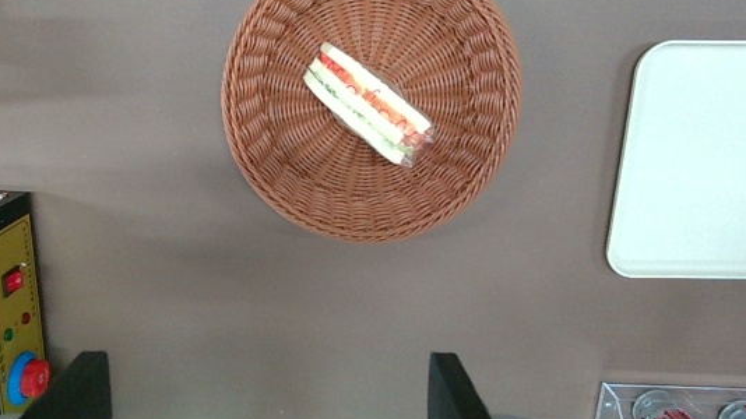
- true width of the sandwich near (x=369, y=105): 2 inches
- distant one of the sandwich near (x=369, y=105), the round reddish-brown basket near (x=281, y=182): the round reddish-brown basket
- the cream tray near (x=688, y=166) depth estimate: 23 inches
